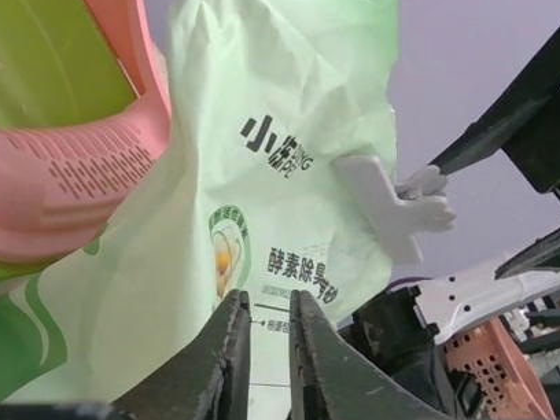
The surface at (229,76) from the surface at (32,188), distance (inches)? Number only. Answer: 4.9
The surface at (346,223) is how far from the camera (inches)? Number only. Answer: 11.7
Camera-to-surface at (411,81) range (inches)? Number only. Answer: 33.7
